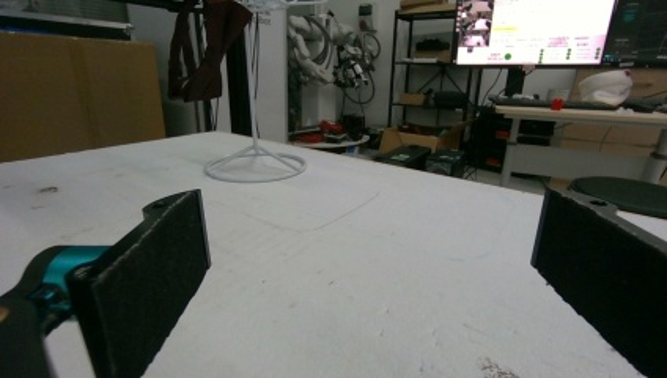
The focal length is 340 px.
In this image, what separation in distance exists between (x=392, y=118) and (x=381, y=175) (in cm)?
312.8

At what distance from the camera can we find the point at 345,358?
168mm

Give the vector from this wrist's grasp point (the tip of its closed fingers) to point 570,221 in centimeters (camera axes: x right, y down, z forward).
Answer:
(4.8, -0.1, -3.1)

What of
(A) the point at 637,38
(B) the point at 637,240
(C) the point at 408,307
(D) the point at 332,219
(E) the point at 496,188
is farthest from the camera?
(A) the point at 637,38

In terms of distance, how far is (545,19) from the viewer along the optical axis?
4.744 feet

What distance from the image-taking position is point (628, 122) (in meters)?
1.161

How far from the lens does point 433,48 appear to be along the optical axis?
2.917 meters

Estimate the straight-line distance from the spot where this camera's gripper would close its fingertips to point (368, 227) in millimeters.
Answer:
194

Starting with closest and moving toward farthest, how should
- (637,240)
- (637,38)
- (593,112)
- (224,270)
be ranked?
(637,240)
(224,270)
(593,112)
(637,38)

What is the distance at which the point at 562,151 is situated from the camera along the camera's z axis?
162.9 cm

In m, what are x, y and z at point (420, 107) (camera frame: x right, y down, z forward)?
(0.782, -0.724, 3.022)

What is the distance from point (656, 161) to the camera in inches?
56.69

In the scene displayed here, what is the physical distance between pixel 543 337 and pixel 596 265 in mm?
136

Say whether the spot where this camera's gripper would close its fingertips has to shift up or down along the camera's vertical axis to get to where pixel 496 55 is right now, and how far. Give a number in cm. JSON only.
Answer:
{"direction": "up", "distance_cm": 62.7}

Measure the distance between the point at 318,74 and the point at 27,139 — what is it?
1.951 meters

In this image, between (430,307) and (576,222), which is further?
(430,307)

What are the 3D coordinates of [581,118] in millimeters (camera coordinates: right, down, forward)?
(883, -251, 1201)

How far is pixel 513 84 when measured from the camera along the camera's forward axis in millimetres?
1663

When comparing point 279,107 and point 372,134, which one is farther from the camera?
point 372,134

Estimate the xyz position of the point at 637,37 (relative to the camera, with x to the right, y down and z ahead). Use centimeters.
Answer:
(123.3, -61.6, 137.2)

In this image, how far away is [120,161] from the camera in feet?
1.628

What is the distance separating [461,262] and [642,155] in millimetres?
1834

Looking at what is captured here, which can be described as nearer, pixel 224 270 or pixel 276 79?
pixel 224 270

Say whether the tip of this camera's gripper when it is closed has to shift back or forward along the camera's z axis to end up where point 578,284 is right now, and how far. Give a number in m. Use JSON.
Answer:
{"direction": "back", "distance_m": 0.033}

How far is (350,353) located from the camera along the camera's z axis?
17.0 cm

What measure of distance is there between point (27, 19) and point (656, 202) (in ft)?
8.142

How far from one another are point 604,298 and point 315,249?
208mm
